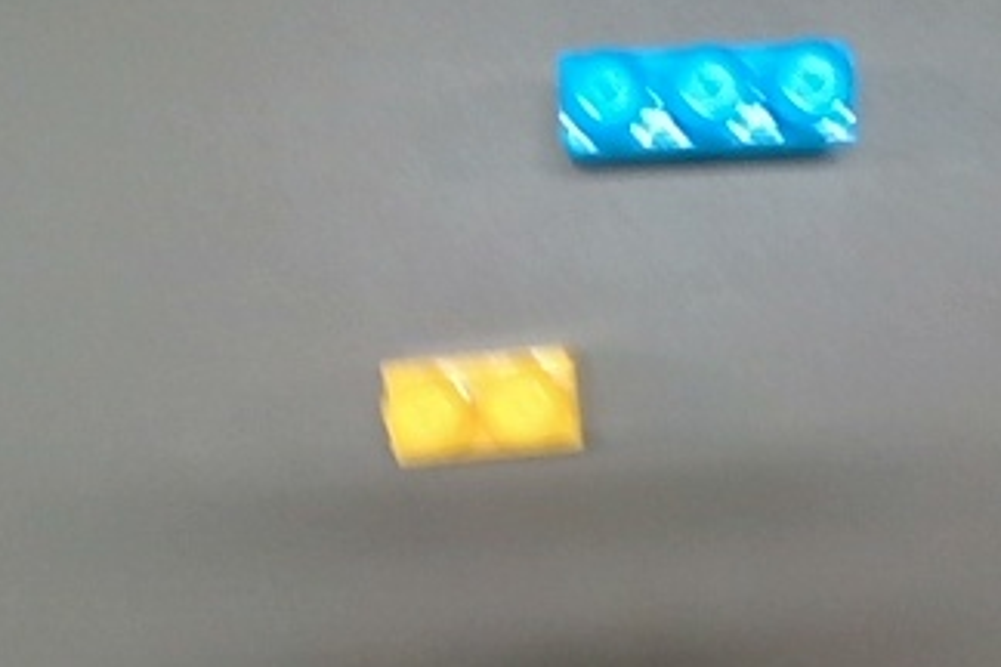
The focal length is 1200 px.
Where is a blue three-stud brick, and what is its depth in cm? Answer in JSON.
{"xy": [705, 100], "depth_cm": 37.8}
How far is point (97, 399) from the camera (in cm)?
43.8
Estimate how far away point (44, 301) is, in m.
0.434
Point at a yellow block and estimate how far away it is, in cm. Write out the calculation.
Pixel: (483, 409)
Edge pixels: (381, 415), (578, 397)
Size in the image = sqrt((578 - 381)**2 + (415 - 397)**2) = 198 px
Real size ~ 6.6 cm
Distance from the camera = focal length * real size / size in the image = 1200 * 6.6 / 198 = 40.0 cm
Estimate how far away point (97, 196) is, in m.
0.430
